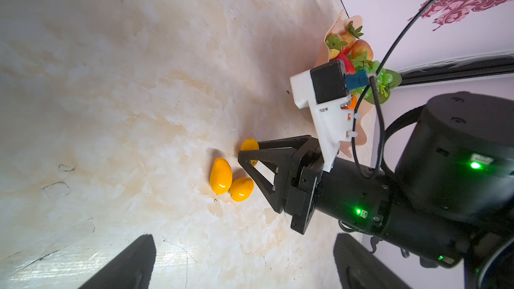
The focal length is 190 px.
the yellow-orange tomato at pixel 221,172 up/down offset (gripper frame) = 4 cm down
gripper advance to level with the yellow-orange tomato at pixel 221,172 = 11 cm
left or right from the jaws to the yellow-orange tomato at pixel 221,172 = Left
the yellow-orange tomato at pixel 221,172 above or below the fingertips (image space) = Above
